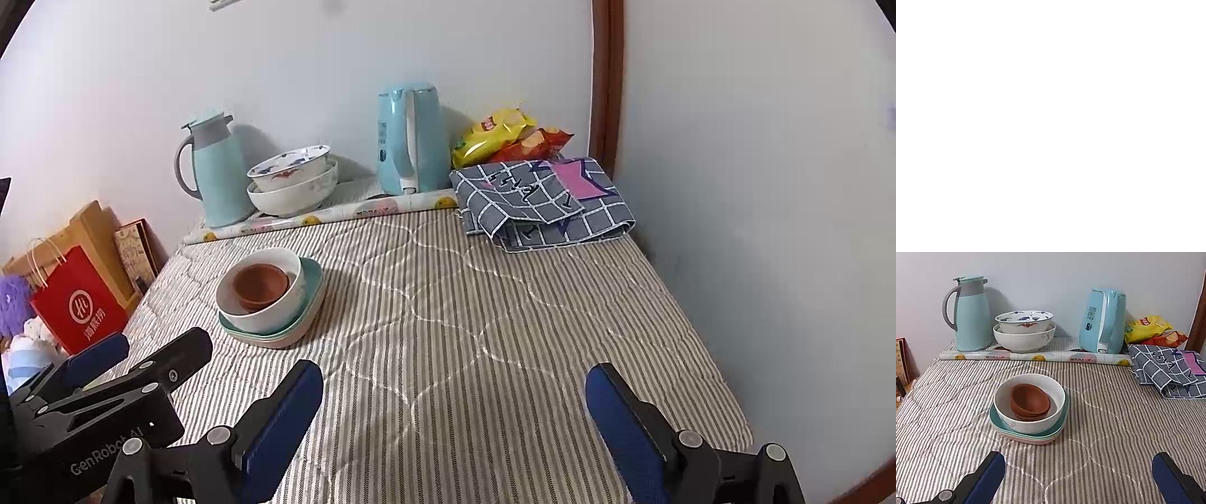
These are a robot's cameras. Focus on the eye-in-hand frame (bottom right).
[request] Please tell me the depth of the rolled mat at (1032, 358) as seen from the camera.
[A] 56.5 cm
[B] 100.3 cm
[reply] A
[request] farther from camera: the surface at (1158, 258) than the white bowl at (1030, 427)?
[A] Yes
[B] No
[reply] A
[request] depth of the blue kettle at (1105, 320)
[A] 49.8 cm
[B] 72.0 cm
[reply] A
[request] Based on this photo, what's the distance between the blue kettle at (1105, 320) and the surface at (924, 500)?
[A] 27.4 cm
[B] 56.2 cm
[reply] B
[request] Which lies at a shorter distance from the camera: the surface at (1053, 447) or the surface at (1006, 371)?
[A] the surface at (1053, 447)
[B] the surface at (1006, 371)
[reply] A
[request] Is the teal thermos jug at (971, 313) more distant from the camera than 100 cm?
[A] No
[B] Yes
[reply] A
